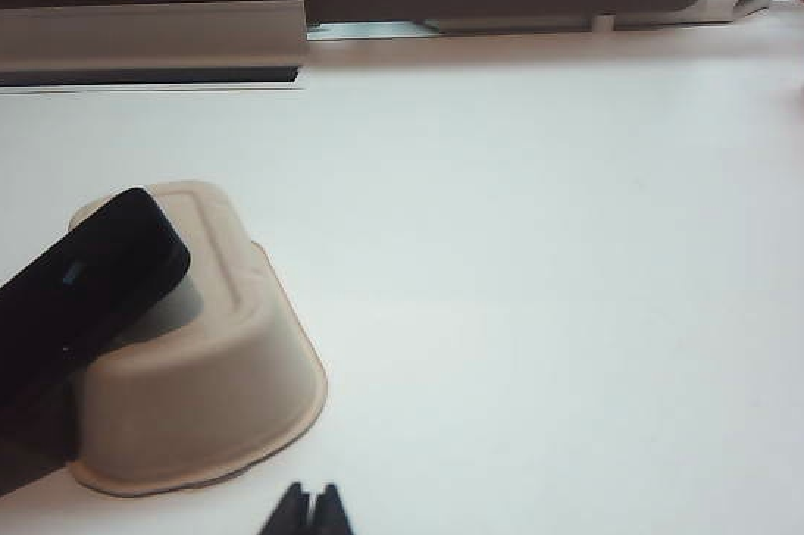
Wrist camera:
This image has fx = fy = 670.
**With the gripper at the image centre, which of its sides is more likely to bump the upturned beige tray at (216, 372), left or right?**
Left.

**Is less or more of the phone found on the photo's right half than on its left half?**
Less.

